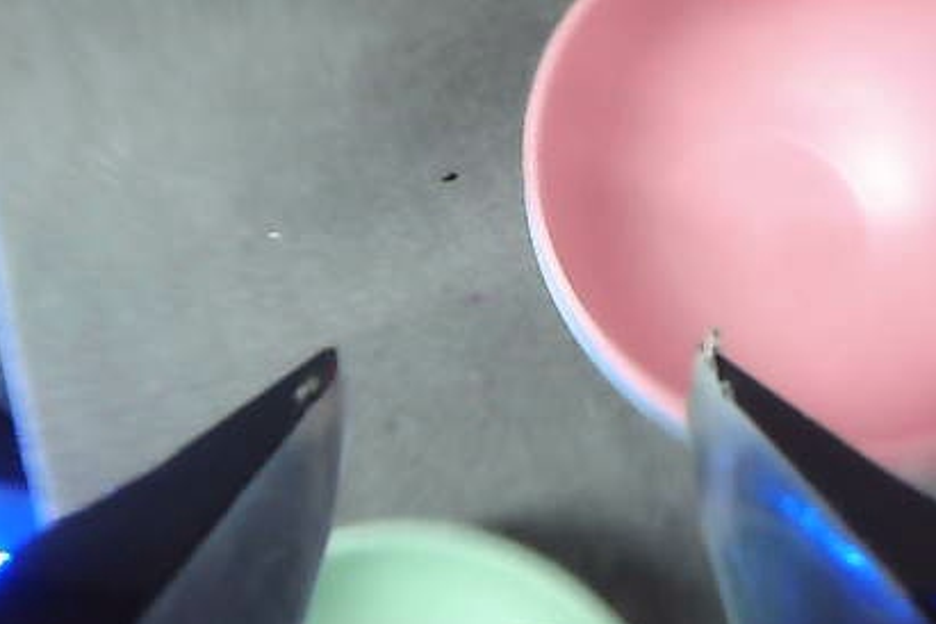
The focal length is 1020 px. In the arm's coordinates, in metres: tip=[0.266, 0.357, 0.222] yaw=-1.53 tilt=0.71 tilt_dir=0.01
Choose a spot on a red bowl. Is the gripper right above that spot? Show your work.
Red bowl: at (843, 169)
Going straight down, the gripper lands at: (492, 470)
Error right in the picture ≈ 0.112 m
Error up in the picture ≈ 0.096 m
Picture right, in the arm's axes = (cos(yaw), sin(yaw)) = (cos(-1.53), sin(-1.53)) = (0.041, -0.999)
Picture up, in the arm's axes = (-sin(yaw), cos(yaw)) = (0.999, 0.041)
Move = error right × picture right + error up × picture up = 0.112 × (0.041, -0.999) + 0.096 × (0.999, 0.041) = (0.100, -0.108) m
Goal = tip + move = (0.266, 0.357) + (0.100, -0.108) = (0.366, 0.249) m
Distance to move = √(0.100² + (-0.108)²) = 0.147 m
Lined up (within 0.02 m)? 0.147 ≥ 0.02, so no
